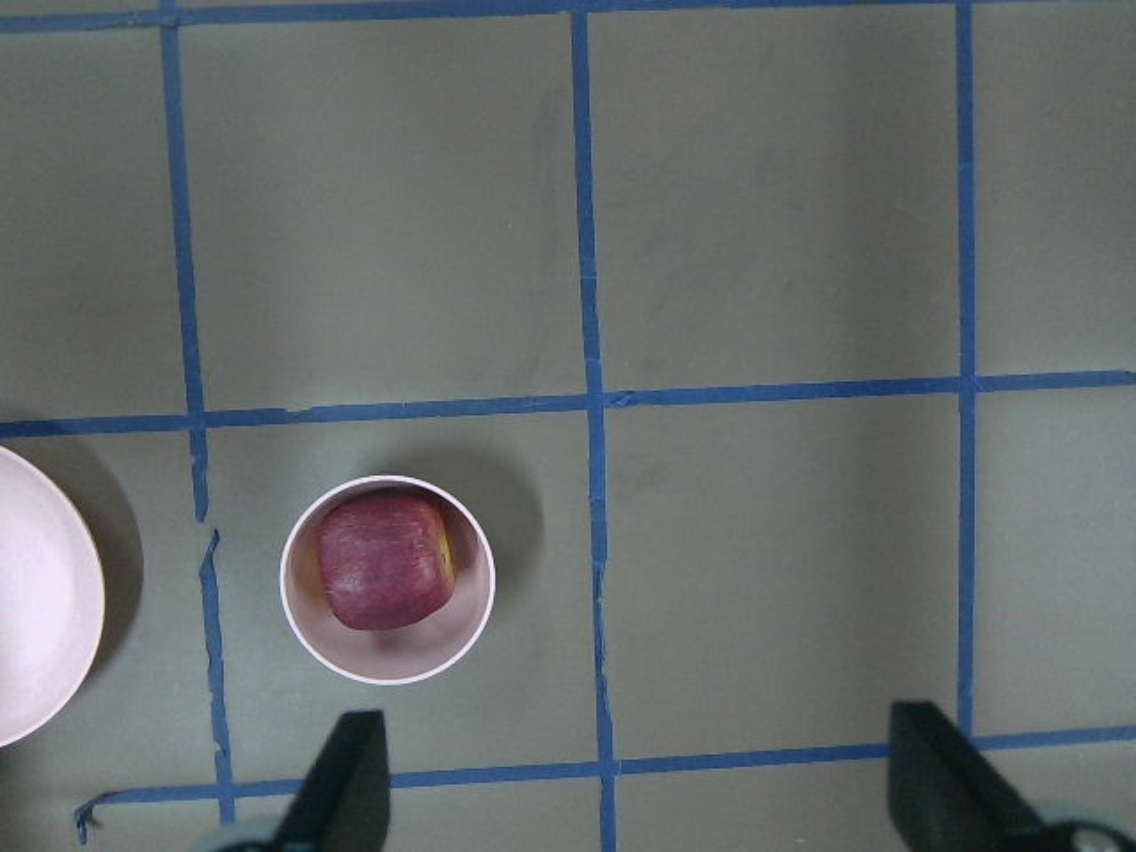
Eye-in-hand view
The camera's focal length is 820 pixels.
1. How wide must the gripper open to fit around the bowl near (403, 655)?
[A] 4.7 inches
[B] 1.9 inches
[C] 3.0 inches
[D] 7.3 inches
[A] 4.7 inches
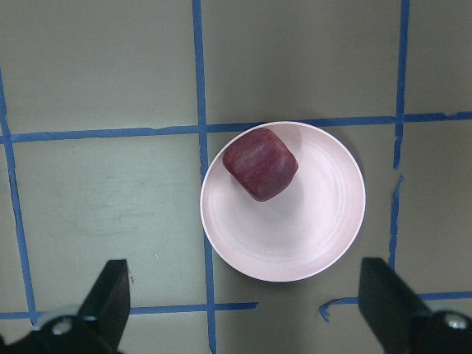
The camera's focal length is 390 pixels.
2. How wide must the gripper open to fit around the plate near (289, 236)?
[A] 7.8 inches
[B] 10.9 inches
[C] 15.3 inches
[A] 7.8 inches
